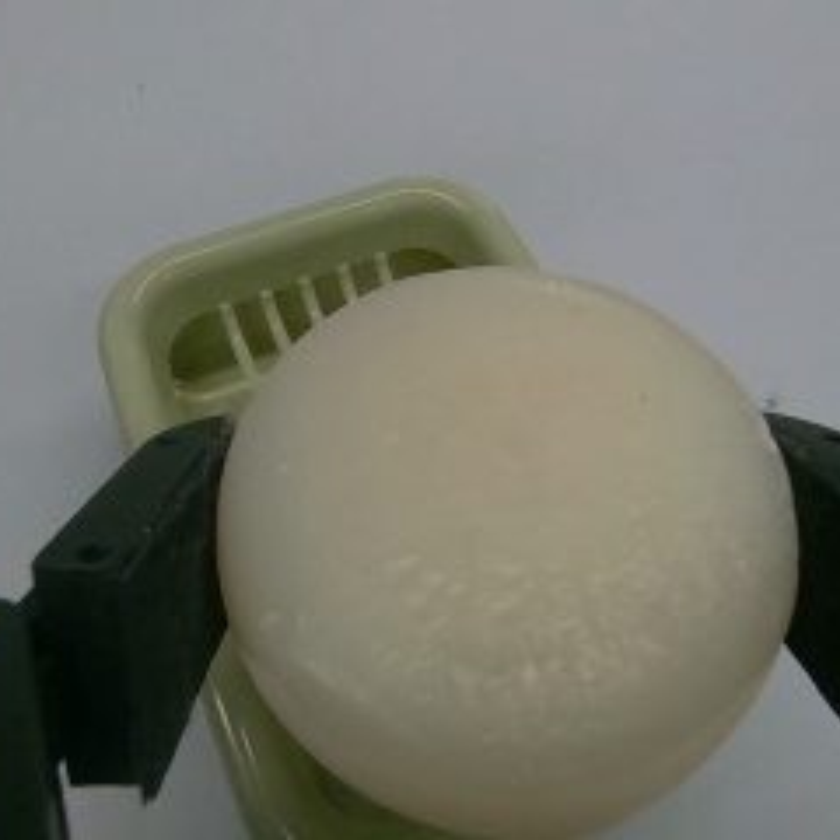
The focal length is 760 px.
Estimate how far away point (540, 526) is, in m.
0.073
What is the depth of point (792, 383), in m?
0.178
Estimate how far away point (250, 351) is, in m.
0.159
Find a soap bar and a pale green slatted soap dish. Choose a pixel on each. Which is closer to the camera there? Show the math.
Soap bar: at (509, 512), depth ≈ 7.4 cm
Pale green slatted soap dish: at (215, 306), depth ≈ 15.6 cm
Comparison: 7.4 < 15.6
Answer: soap bar
